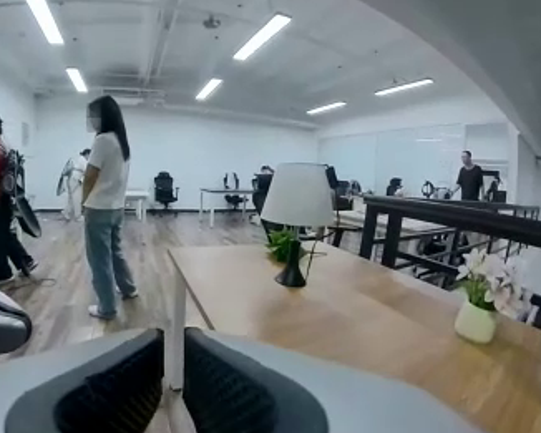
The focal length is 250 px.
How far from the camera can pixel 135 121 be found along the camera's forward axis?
209.65 inches

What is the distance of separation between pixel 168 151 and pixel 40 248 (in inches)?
157.00

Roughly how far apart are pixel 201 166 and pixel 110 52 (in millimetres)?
3510

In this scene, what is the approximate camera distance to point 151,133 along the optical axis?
5.584m

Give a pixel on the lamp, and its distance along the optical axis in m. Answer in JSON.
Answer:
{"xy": [301, 204], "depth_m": 0.736}

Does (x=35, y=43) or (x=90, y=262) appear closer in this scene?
(x=90, y=262)

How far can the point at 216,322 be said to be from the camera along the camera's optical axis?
0.558 metres

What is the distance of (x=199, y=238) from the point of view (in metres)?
4.351

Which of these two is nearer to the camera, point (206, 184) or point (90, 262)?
point (90, 262)

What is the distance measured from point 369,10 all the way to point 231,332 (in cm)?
497.0

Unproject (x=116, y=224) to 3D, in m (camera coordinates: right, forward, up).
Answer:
(-1.114, 1.614, -0.074)

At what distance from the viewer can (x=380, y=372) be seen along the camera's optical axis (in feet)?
1.536

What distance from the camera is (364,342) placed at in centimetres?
56.7

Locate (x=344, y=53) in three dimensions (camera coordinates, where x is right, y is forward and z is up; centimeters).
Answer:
(176.7, 500.8, 332.8)

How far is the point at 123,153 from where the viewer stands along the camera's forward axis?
4.709 ft

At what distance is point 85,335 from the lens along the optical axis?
135.7 centimetres

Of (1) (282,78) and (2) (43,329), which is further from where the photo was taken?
(1) (282,78)

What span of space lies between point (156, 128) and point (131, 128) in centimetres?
64.2
